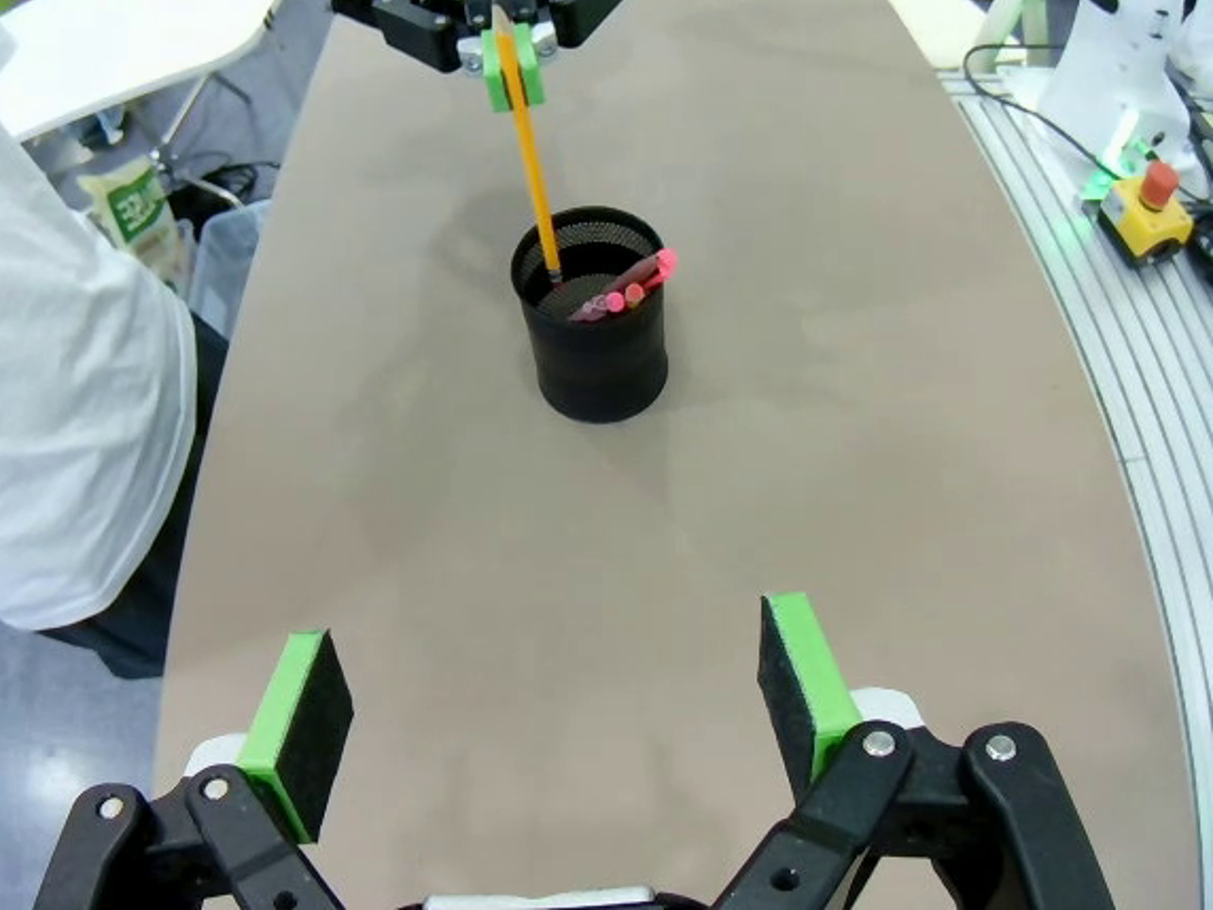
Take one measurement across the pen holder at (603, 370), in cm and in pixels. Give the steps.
True size ~ 12.3 cm
Edge pixels: (585, 208), (593, 420)
Size in pixels = sqrt((593 - 585)**2 + (420 - 208)**2) = 212 px
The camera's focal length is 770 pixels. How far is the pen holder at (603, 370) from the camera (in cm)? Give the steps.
Depth = focal length * true size / size in pixels = 770 * 12.3 / 212 = 44.7 cm
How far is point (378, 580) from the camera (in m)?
0.433
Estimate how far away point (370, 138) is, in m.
0.642
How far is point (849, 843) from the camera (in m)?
0.074
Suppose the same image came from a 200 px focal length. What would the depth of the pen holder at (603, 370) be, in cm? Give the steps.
Depth = focal length * true size / size in pixels = 200 * 12.3 / 212 = 11.6 cm
